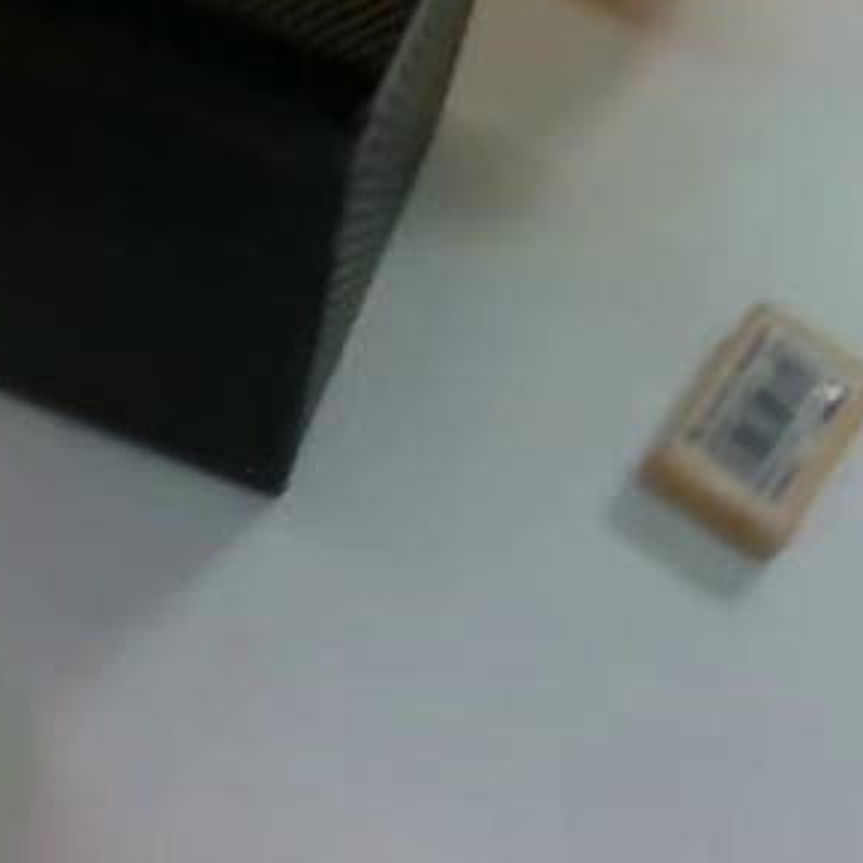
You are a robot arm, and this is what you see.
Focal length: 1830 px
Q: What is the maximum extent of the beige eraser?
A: Approx. 3.4 cm
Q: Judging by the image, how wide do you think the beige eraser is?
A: Approx. 2.3 cm
